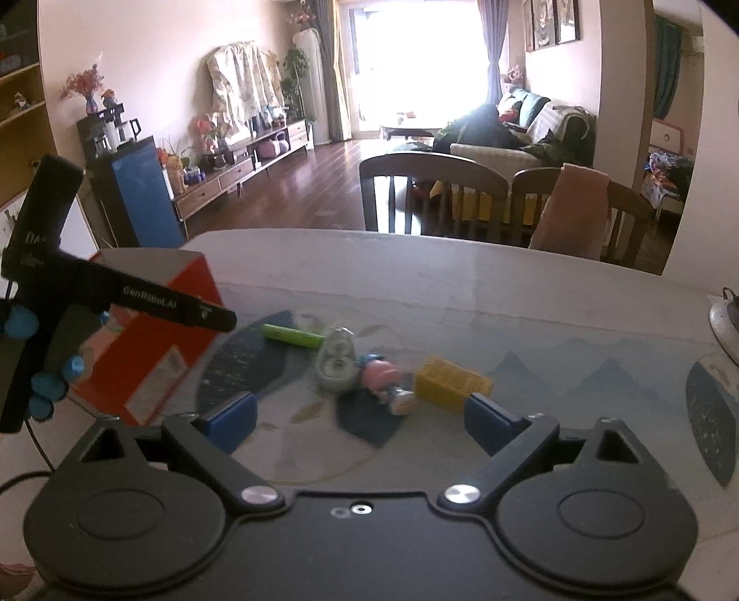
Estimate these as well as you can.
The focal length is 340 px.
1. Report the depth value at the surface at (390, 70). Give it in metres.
approximately 3.89 m
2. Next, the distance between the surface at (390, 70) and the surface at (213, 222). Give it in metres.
approximately 3.31 m
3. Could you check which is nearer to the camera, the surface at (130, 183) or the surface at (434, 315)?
the surface at (434, 315)
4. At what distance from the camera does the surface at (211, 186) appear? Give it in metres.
approximately 2.65 m
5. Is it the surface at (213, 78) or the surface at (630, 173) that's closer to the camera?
the surface at (630, 173)
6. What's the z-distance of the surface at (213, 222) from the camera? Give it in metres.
approximately 2.74 m
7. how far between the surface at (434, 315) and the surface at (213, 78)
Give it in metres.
approximately 3.61 m
